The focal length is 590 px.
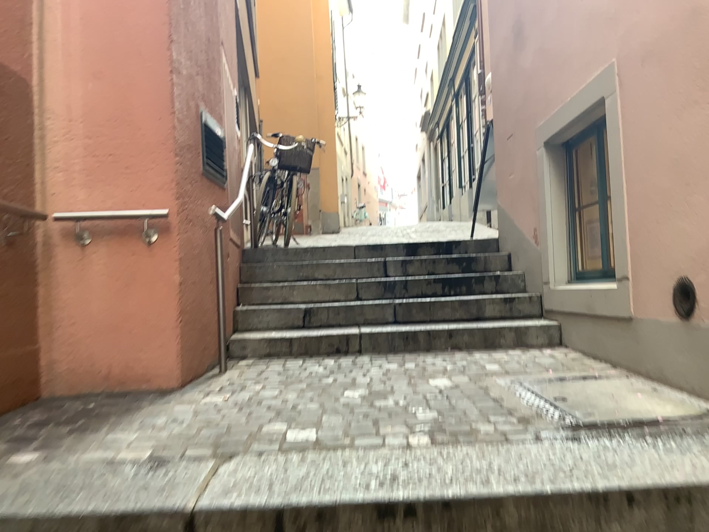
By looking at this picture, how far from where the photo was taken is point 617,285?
2867mm

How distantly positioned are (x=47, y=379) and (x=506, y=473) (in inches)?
84.7

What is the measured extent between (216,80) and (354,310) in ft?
5.80

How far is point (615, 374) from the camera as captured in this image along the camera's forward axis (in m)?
2.77

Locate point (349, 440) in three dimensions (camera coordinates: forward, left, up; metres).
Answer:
(1.89, 0.00, -0.56)

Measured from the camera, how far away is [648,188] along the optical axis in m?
2.57

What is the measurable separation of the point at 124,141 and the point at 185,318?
2.96 ft

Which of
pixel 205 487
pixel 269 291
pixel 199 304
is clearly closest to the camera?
pixel 205 487

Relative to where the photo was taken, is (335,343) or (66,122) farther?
(335,343)

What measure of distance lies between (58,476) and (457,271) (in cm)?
345

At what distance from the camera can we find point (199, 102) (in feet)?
11.0

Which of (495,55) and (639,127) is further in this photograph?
(495,55)

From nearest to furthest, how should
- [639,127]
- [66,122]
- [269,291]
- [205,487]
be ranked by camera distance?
[205,487]
[639,127]
[66,122]
[269,291]

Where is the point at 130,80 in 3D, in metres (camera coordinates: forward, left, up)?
(2.84, 1.05, 0.89)

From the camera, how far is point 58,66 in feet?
9.20

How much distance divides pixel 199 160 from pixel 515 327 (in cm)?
214

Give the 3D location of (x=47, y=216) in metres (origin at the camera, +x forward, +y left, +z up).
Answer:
(2.75, 1.40, 0.23)

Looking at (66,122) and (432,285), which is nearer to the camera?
(66,122)

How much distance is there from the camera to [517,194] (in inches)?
173

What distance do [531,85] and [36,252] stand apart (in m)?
3.20

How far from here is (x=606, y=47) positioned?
2.89 metres

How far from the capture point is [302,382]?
112 inches

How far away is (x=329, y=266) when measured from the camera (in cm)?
474
